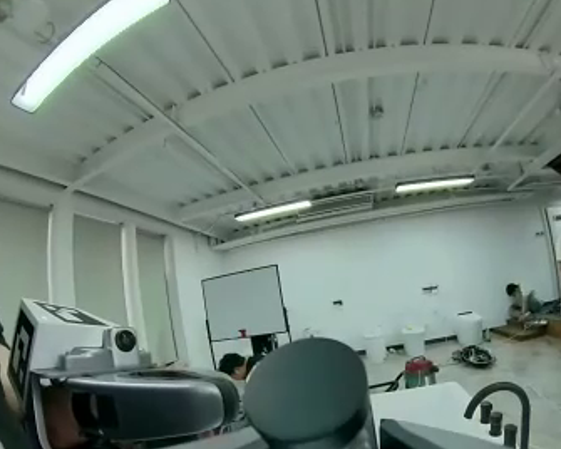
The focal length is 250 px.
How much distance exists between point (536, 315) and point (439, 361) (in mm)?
2160

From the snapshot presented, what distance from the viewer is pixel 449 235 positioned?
13.918ft

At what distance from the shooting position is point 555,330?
212.9cm

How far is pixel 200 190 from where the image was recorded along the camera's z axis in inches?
154.11

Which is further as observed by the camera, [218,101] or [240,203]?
[240,203]

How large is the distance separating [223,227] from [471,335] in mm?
5068

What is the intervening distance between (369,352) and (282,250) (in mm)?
2654

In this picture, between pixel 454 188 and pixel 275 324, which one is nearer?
pixel 275 324

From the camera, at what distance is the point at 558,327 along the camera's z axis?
2.069 meters

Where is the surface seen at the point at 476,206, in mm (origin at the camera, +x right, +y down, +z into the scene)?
(3808, -575, 4195)

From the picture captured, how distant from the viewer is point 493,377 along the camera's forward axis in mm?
1760

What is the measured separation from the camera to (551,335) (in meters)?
2.183

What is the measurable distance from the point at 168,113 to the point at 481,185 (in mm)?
5035

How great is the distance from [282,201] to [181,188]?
1563mm

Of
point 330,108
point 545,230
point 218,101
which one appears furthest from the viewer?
point 545,230

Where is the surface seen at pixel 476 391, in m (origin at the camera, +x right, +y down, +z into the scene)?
(1.904, 1.578, 1.628)

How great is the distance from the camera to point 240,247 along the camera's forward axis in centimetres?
556.0

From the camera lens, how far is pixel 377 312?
4.350 metres

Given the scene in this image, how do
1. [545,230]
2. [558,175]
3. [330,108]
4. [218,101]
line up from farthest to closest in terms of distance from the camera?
[545,230] > [558,175] > [330,108] > [218,101]

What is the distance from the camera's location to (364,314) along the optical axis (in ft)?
14.524

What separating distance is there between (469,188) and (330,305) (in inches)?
142.56

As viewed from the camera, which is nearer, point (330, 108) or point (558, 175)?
point (330, 108)

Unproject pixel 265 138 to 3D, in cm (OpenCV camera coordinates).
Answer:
(-18.2, -95.6, 293.9)
